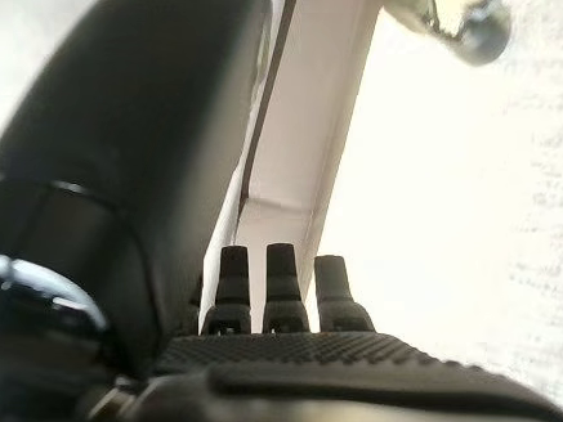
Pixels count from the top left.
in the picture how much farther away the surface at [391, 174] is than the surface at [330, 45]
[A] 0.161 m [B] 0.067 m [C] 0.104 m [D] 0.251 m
A

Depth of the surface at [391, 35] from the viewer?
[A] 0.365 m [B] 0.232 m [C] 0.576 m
C

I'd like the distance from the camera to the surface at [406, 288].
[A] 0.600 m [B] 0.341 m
A

